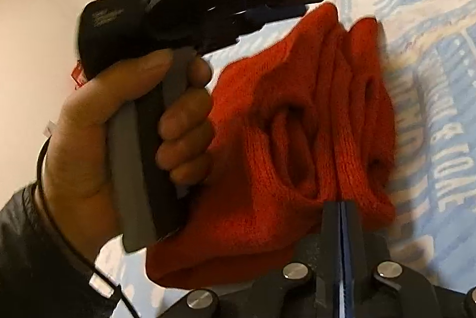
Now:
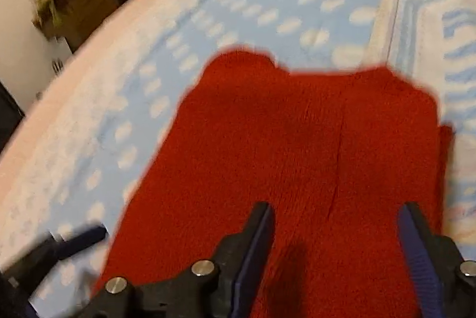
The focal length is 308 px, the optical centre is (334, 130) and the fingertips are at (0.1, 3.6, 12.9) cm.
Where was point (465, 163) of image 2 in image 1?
[391, 31]
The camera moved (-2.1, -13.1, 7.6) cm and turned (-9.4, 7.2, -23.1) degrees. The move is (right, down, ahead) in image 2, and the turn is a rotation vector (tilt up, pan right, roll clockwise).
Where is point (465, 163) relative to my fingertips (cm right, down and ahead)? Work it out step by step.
In image 1: (391, 31)
Lens distortion: small
With the camera's turn undone = (391, 31) rotated by (9.4, -7.2, 23.1) degrees = (401, 1)
Parallax in y = 1 - 163 = -162 px
Pixels from centre = 1 - 130 = -129 px
Depth = (focal length · move down - pixels from centre · move ahead) / parallax = (308 · (-13.1) - (-129) · 7.6) / (-162) = (-4034.8 - (-980.4)) / (-162) = -3054.4 / (-162) = 18.9 cm
Right of the camera ≈ 8.6 cm
Down from the camera ≈ 2.2 cm
Offset = (right, down, depth) - fingertips = (8.6, 2.2, 18.9) - (0.1, 3.6, 12.9) = (8.5, -1.4, 6.0) cm
If I closed now, would that point be between the fingertips? no
